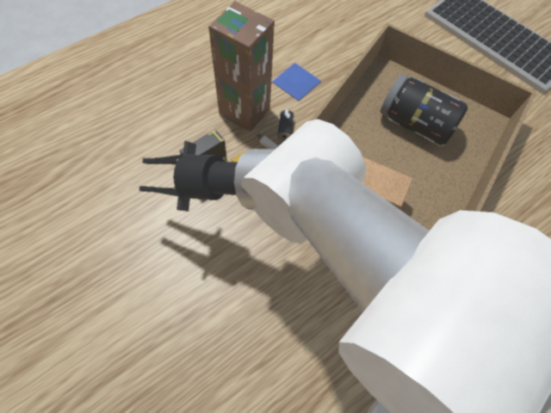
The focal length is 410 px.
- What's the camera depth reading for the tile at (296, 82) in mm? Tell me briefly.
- The camera is 820 mm from the tile at (296, 82).
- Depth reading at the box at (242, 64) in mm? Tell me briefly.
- About 622 mm from the camera.
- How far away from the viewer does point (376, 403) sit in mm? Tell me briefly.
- That's 556 mm.
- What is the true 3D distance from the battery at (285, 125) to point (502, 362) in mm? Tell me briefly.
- Estimated: 603 mm.
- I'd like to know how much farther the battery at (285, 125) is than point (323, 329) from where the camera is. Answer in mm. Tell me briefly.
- It's 128 mm farther away.
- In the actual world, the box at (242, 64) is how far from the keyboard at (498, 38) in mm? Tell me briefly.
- 601 mm or so.
